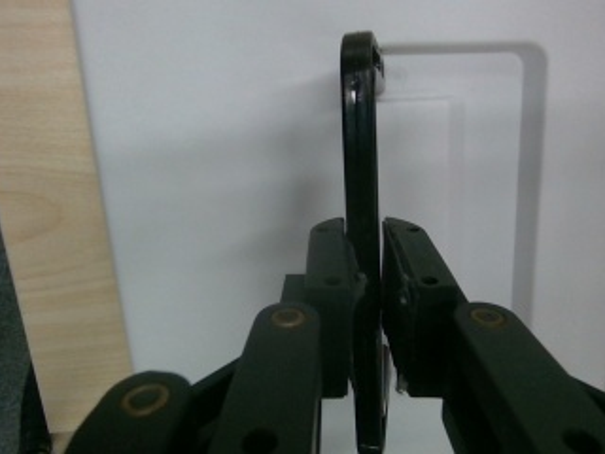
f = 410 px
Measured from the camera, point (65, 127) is 14.3cm away.
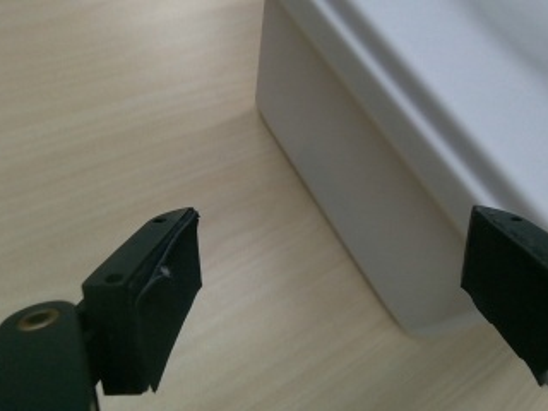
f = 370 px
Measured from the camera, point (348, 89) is 17.2cm away.
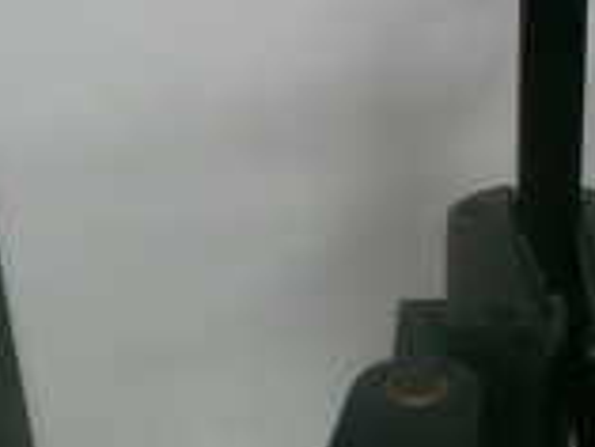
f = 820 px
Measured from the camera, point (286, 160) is 16.9cm away.
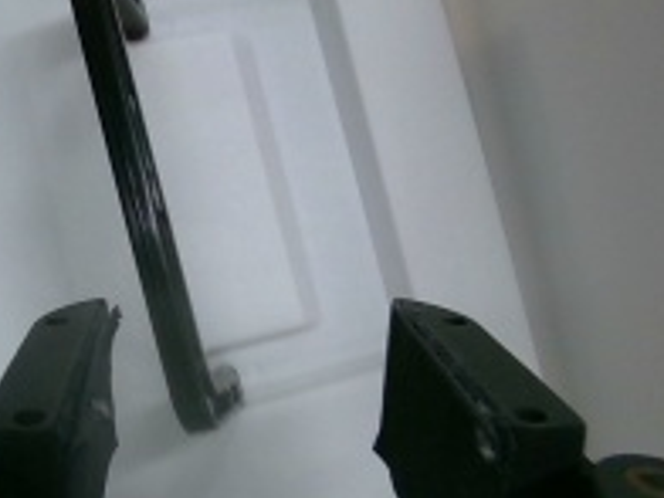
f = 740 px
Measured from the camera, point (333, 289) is 19.4cm away.
